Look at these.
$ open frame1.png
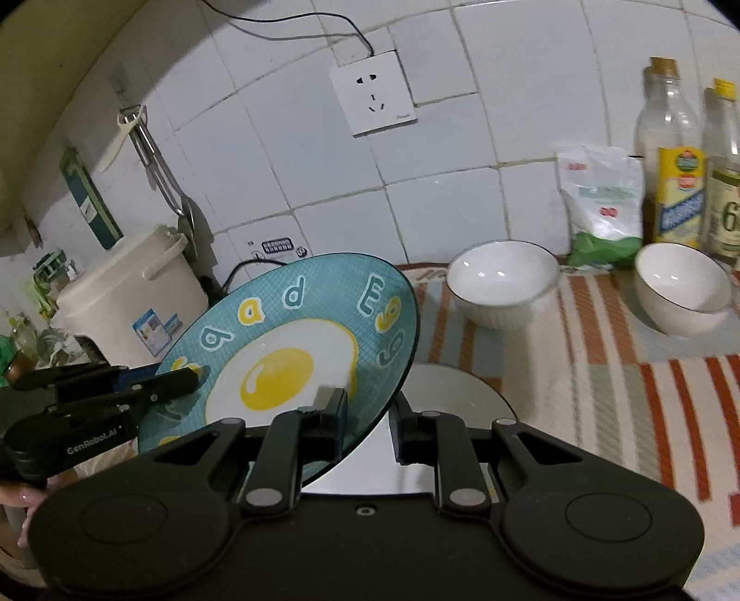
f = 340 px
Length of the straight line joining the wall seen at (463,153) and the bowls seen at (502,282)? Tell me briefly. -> Best guess: 6.4in.
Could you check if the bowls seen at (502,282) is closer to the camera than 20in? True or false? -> True
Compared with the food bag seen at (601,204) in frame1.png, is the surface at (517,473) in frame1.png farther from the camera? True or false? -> False
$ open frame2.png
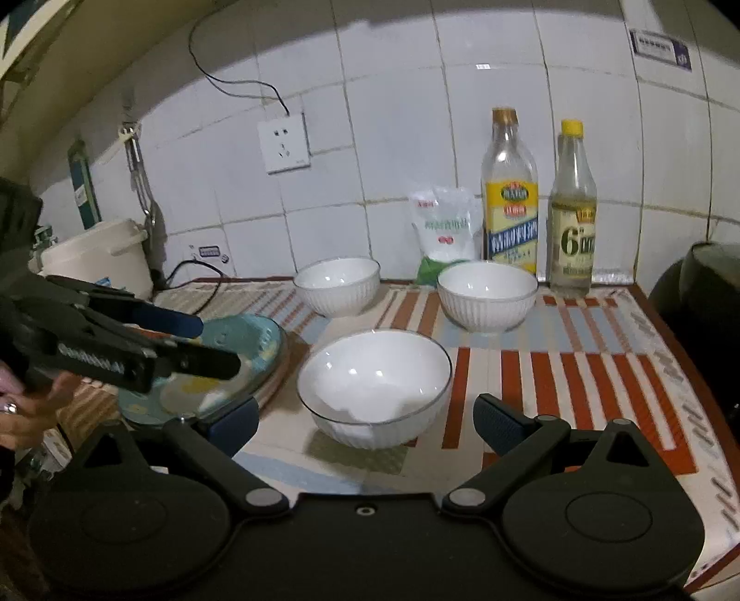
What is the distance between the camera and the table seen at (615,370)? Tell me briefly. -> The depth is 11.2in.
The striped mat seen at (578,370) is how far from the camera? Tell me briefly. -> I'd estimate 11.7in.
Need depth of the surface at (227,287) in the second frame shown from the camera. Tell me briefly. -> Roughly 25.7in from the viewpoint.
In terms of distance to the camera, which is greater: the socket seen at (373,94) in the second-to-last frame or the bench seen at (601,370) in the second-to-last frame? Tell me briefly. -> The socket is more distant.
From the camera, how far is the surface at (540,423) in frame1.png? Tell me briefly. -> Roughly 9.7in.
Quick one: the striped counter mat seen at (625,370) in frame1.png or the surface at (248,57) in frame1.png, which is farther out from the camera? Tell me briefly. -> The surface at (248,57) in frame1.png lies farther out.
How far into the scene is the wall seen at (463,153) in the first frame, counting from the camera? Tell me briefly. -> About 14.5in.
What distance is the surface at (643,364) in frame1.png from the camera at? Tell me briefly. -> Its depth is about 9.4in.
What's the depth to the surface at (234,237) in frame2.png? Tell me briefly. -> Close to 25.1in.
